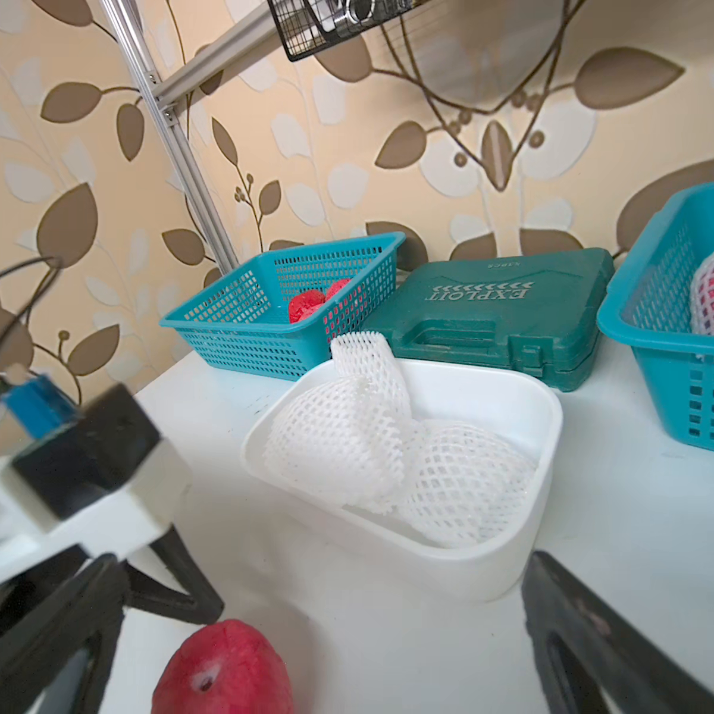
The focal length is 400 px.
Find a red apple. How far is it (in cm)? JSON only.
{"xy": [225, 673], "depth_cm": 21.8}
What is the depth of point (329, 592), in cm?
29.1
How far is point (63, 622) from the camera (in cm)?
7.6
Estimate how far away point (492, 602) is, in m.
0.249
